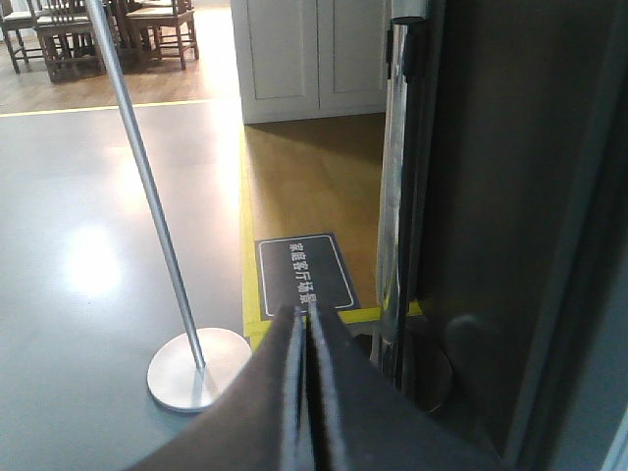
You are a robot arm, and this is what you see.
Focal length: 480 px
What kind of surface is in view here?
A smooth, shiny indoor floor

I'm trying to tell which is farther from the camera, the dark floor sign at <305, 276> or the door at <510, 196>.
dark floor sign

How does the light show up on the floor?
The floor is glossy and shows bright reflections of the light.

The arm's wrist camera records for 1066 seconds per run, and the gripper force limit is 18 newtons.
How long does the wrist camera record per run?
1066 seconds

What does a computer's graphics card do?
It processes and produces the images that are shown on the screen.

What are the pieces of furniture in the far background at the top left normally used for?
They are chairs, which are normally used for sitting on.

